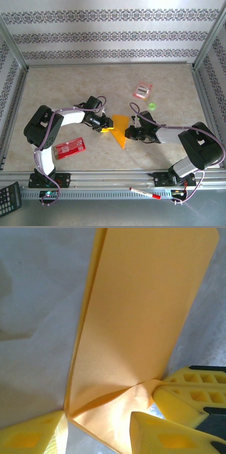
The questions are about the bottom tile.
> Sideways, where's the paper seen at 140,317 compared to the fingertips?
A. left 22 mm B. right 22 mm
B
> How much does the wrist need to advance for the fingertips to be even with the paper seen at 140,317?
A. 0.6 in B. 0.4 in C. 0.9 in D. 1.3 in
D
